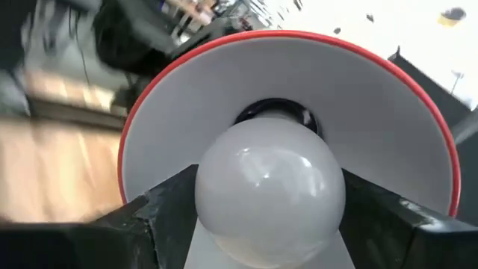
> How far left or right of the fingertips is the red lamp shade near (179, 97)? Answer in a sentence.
The lateral shift required before the jaws line up with the red lamp shade near (179, 97) is 3.9 cm left.
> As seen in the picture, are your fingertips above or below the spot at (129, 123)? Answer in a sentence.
The fingertips appear below the spot at (129, 123) in the picture.
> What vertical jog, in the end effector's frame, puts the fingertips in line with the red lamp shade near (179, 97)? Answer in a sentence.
The TCP, moving up or down in the gripper's own frame to center on the red lamp shade near (179, 97), needs to go 3.3 cm up.
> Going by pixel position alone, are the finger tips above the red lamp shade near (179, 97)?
No.
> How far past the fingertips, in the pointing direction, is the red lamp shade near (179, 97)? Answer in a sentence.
In the gripper's forward direction, the gap from the tips to the red lamp shade near (179, 97) measures 1.4 cm.
